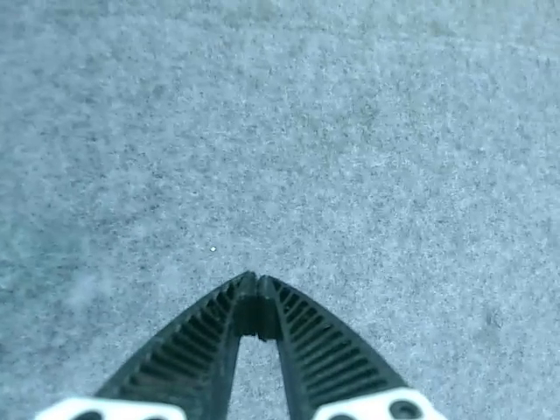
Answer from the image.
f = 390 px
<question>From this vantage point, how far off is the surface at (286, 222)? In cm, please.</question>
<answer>20.6 cm, roughly.</answer>
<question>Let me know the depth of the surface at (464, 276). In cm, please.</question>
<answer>24.3 cm, roughly.</answer>
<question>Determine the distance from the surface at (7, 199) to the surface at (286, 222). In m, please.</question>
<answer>Around 0.123 m, point to point.</answer>
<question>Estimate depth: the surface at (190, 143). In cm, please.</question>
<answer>Around 19.4 cm.</answer>
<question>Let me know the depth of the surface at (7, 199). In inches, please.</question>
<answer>It's roughly 6.4 in from the lens.</answer>
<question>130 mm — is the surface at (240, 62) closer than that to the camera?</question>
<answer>nope</answer>
